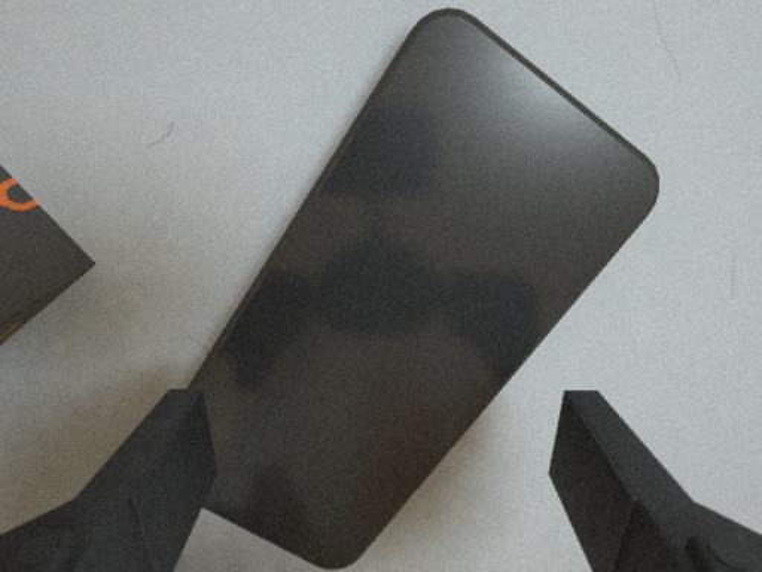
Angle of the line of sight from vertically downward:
16°
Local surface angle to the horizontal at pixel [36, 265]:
51°
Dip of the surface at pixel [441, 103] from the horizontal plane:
0°
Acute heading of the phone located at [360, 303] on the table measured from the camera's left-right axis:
56°
